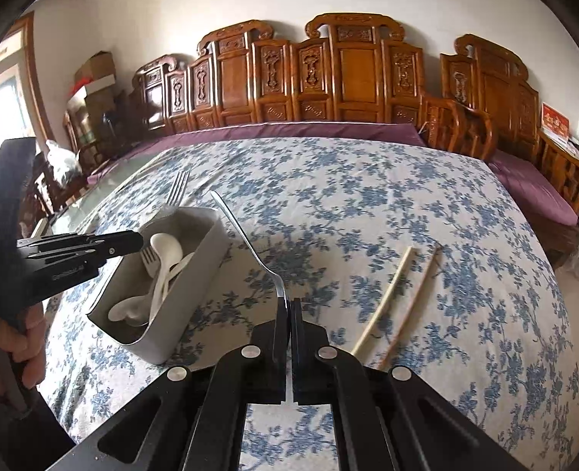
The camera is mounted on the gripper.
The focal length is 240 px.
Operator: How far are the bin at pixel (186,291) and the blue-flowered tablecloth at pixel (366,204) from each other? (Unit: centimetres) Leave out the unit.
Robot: 29.6
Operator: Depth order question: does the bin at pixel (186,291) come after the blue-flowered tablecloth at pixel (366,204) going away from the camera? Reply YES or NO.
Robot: NO
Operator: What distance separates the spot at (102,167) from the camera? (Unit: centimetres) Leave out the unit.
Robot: 121.6
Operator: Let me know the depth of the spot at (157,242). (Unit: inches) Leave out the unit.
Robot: 11.2
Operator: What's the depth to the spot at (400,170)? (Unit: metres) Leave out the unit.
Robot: 0.450
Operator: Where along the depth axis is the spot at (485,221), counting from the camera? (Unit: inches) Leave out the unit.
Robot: 12.2
